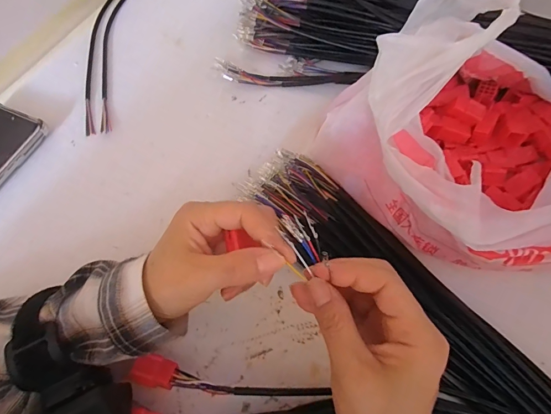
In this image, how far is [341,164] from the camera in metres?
0.331

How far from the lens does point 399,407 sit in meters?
0.192

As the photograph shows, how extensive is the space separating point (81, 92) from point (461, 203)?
39.3 cm

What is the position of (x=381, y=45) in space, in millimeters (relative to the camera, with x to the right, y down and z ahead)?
(76, -117, 257)

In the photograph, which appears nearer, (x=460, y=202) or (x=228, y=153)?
(x=460, y=202)

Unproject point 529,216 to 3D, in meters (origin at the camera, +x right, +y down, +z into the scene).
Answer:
(0.189, 0.007, 0.281)

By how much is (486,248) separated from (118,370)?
0.931ft

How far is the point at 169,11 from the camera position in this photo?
44.6cm

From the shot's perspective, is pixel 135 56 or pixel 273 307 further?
pixel 135 56

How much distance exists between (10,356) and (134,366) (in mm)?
80

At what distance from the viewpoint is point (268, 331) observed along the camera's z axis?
300 millimetres

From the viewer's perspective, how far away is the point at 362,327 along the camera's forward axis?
0.792ft

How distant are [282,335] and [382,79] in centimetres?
21.5

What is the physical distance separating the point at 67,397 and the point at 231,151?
25.1cm

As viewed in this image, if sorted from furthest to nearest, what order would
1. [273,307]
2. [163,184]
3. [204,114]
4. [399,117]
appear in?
[204,114] → [163,184] → [273,307] → [399,117]

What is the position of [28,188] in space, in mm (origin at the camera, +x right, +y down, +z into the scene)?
(-244, -18, 329)

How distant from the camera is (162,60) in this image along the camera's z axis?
415mm

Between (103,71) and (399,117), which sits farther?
(103,71)

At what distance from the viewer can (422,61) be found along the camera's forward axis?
0.789ft

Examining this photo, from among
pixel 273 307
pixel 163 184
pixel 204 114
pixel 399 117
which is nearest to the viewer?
pixel 399 117

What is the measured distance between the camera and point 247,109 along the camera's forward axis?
396 mm

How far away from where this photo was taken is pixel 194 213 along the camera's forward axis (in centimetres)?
22.3

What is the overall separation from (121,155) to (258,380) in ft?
0.821
